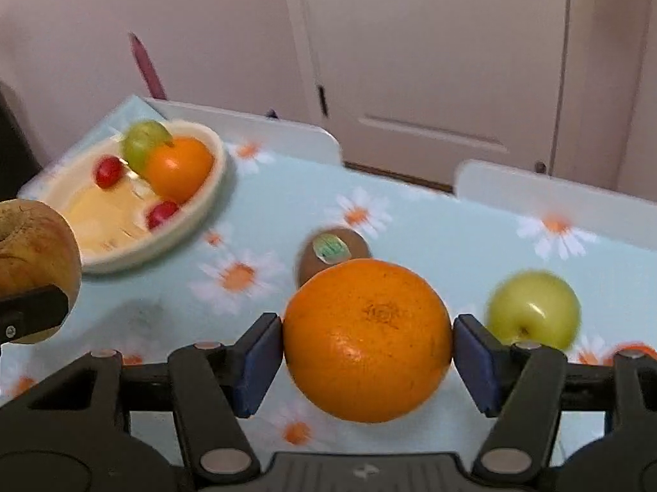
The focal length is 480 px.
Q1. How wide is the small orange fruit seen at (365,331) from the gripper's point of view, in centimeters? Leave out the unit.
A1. 4.8

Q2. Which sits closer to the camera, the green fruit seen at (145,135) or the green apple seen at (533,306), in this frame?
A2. green apple

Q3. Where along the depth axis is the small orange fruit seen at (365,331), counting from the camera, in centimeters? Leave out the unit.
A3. 12.4

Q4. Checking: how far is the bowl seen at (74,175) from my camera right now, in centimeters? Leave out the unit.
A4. 43.5

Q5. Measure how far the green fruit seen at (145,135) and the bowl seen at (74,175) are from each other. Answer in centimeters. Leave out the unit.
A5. 10.2

